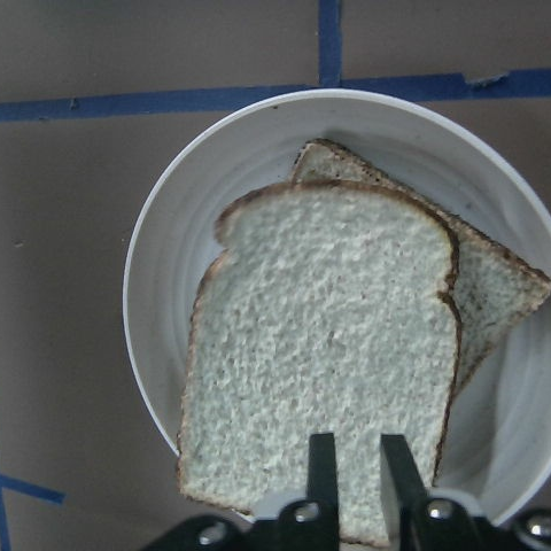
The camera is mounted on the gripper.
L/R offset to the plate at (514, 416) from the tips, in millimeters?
Probably 66 millimeters right.

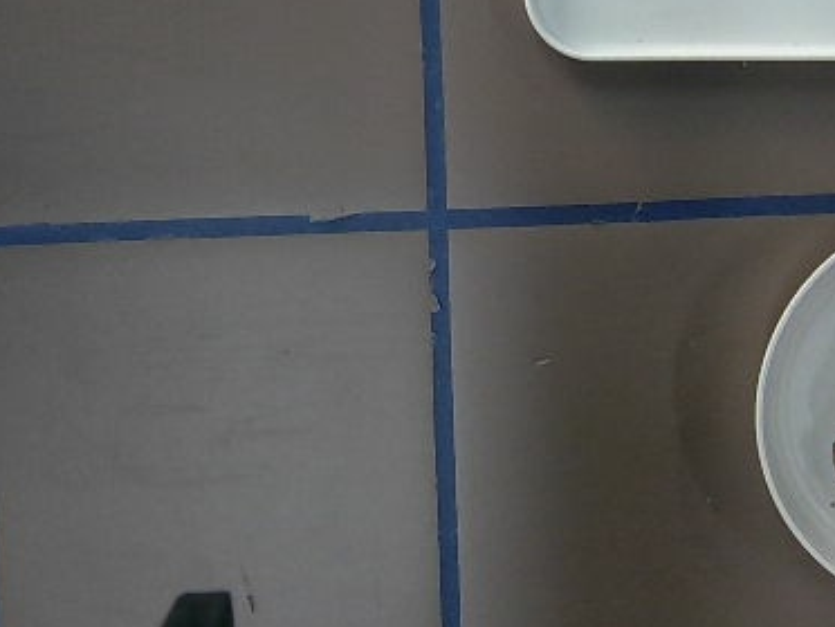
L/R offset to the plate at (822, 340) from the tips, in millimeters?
Probably 162 millimeters right.

